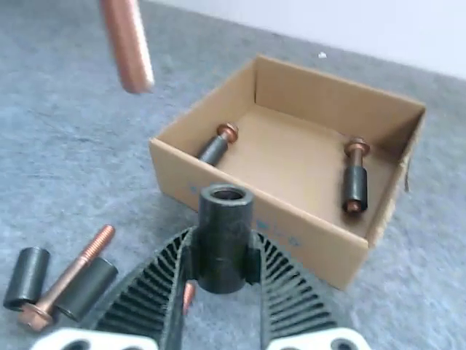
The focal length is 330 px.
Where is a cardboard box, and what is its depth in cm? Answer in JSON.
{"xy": [296, 114], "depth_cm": 32.7}
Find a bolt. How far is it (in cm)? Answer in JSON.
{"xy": [36, 316], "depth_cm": 18.3}
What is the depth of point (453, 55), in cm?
37.8
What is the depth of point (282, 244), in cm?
21.2
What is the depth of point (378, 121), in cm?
28.5
